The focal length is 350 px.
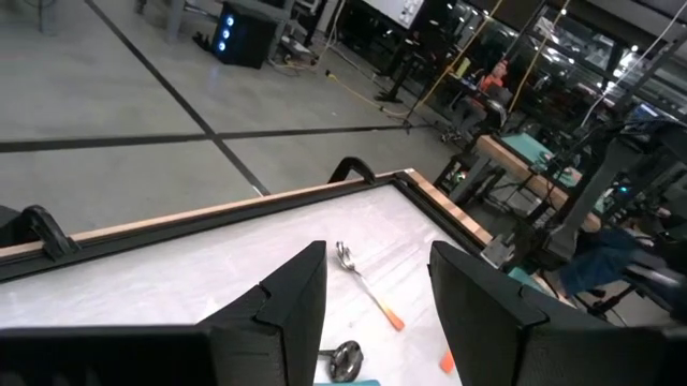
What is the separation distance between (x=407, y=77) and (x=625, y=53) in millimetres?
2594

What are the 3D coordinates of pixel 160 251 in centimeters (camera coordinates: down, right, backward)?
(6.9, -23.4, -43.3)

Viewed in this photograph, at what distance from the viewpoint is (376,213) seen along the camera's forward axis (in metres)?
0.758

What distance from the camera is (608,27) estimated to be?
3994 mm

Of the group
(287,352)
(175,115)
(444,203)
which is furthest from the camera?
(175,115)

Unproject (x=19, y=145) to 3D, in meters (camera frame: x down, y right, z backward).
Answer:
(-0.224, -1.433, -1.508)

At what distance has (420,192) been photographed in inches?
37.11

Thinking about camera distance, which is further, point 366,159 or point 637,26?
point 637,26

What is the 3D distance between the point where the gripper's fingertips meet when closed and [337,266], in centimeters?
47.1

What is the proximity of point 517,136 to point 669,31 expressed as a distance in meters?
2.893

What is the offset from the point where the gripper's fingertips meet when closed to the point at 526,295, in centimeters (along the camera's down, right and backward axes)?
(0.1, 2.6, 4.0)

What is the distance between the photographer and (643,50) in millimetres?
3890

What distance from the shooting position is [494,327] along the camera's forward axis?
6.8cm

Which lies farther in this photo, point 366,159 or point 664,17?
point 664,17

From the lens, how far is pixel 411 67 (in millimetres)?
4868

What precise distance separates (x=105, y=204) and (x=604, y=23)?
5.179m

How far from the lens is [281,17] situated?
3.420 meters

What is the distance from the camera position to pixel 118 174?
64.62 inches

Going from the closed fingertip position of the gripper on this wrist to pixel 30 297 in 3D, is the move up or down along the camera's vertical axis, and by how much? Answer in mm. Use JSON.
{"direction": "down", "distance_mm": 78}

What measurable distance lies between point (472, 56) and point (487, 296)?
469.4 centimetres

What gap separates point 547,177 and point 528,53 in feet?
9.757

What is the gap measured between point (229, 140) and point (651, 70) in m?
4.631

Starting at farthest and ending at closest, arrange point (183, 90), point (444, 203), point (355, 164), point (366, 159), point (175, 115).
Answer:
point (366, 159) → point (183, 90) → point (175, 115) → point (444, 203) → point (355, 164)

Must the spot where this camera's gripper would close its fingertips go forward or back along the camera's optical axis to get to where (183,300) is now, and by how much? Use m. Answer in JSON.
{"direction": "forward", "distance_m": 0.289}

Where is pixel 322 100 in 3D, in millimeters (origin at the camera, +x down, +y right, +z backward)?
(-1053, -269, -3810)

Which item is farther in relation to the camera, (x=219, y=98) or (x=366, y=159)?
(x=366, y=159)

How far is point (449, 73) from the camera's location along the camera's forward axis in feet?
13.228
